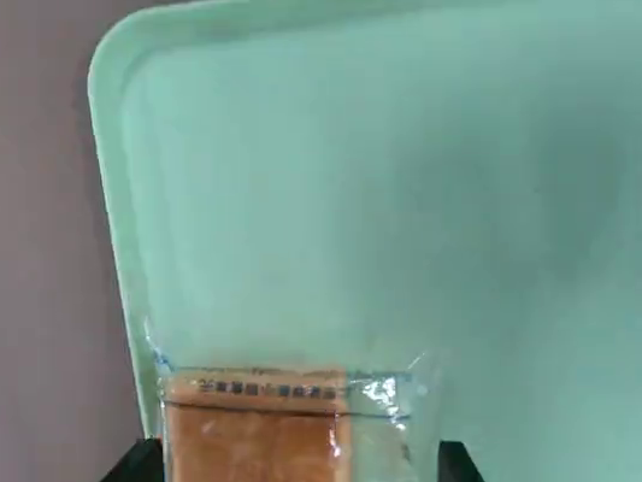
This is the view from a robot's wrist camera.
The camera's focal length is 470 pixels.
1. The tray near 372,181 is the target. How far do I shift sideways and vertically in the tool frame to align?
28 millimetres to the right / 95 millimetres up
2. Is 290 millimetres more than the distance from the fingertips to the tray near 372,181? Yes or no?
yes
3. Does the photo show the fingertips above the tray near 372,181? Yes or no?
no
